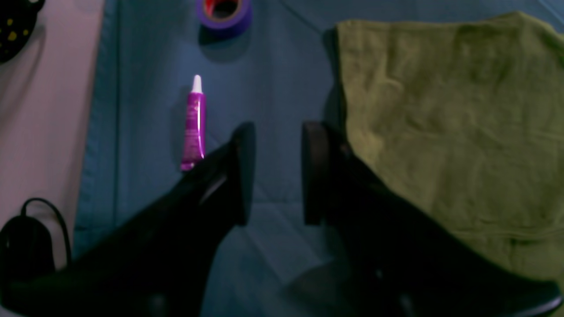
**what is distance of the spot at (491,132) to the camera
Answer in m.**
0.194 metres.

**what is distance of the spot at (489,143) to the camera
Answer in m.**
0.192 metres.

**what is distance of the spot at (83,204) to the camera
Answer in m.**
0.210 metres.

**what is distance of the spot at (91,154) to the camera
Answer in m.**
0.221 metres.

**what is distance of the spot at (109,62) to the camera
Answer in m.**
0.243 metres.

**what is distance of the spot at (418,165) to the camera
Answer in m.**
0.195 metres.

